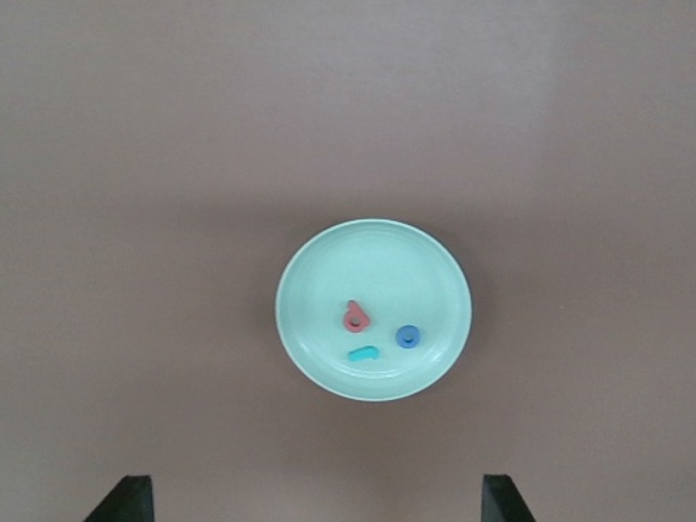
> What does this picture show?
A pale turquoise plate holding three small red, blue and turquoise pieces sits on a plain brownish surface, with two dark gripper tips at the bottom edge.
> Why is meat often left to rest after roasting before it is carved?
Resting helps the meat hold on to its juices, so less runs out when it is cut.
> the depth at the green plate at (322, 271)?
58 cm
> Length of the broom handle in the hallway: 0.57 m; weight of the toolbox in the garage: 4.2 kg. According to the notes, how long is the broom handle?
0.57 m
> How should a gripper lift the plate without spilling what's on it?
Grip it gently by the rim and keep it level while lifting slowly.
